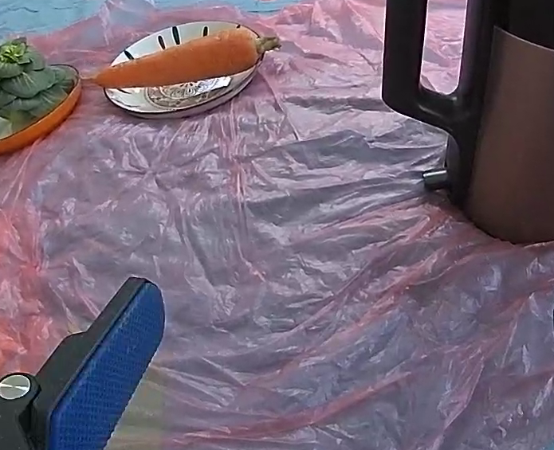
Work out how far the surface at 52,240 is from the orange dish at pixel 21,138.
About 6.9 inches
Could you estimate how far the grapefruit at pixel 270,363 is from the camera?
Not visible
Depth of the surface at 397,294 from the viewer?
About 12.2 inches
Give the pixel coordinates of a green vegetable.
11,82
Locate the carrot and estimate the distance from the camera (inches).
185,64, 19.9 inches
